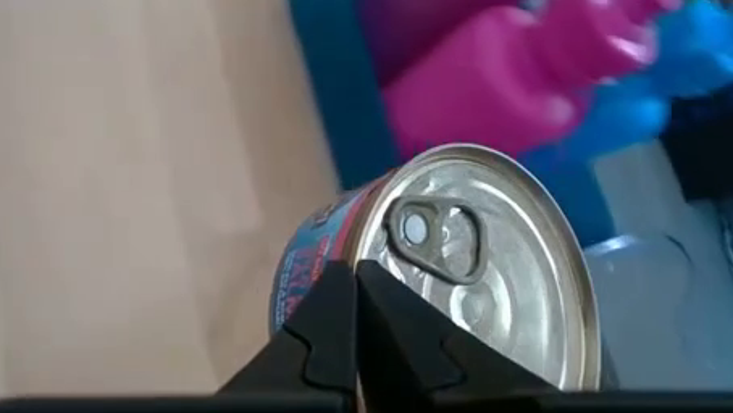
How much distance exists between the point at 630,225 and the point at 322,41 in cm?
226.8

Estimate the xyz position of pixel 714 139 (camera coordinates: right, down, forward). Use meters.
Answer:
(1.602, -0.314, 2.604)

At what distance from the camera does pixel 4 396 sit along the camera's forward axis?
0.217 metres

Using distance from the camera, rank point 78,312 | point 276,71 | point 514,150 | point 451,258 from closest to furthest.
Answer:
point 451,258
point 78,312
point 514,150
point 276,71

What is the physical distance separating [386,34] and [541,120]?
0.113 m

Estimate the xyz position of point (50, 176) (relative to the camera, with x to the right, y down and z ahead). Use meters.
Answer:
(-0.157, -0.015, 0.244)

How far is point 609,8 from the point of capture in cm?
23.0

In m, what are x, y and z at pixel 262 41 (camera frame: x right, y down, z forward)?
(-0.071, -0.112, 0.345)

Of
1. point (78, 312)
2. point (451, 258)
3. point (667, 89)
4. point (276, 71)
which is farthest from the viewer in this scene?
point (276, 71)

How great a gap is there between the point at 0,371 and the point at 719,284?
118.32 inches

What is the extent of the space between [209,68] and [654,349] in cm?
227.6

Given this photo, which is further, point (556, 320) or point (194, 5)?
point (194, 5)

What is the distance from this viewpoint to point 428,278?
0.129 m

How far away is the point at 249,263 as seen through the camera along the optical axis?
0.972 ft

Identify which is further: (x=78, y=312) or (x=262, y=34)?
(x=262, y=34)

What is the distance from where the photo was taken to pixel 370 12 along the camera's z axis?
1.076 ft

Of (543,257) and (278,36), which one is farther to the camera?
(278,36)

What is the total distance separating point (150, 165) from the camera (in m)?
0.276

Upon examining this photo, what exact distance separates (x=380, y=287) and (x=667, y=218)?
2765 millimetres

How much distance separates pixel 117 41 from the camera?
284mm

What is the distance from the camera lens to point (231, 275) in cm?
28.8

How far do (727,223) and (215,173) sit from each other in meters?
3.203

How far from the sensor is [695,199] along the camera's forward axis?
2.715m
